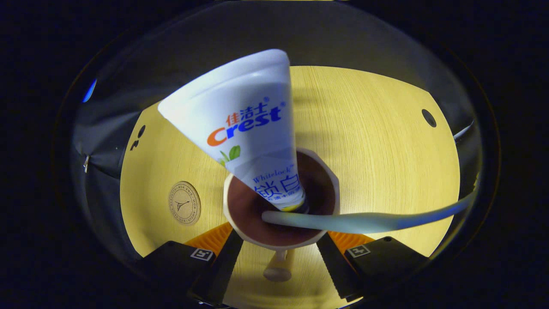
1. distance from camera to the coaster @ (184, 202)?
~19.7 cm
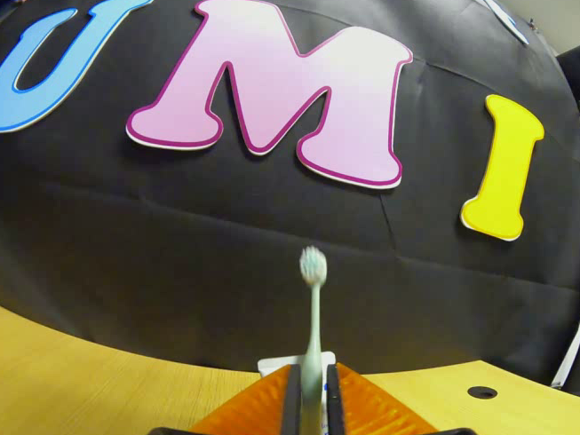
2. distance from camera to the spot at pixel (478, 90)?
~40.7 cm
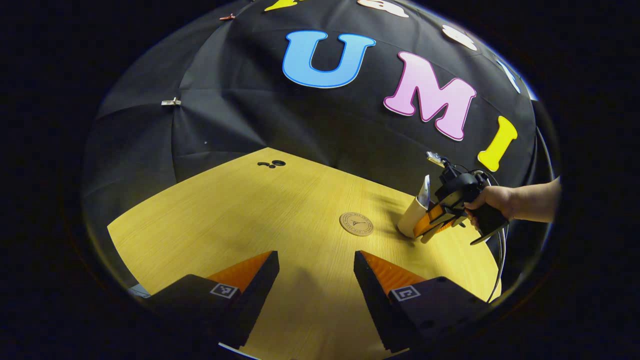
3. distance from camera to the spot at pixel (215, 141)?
~57.0 cm
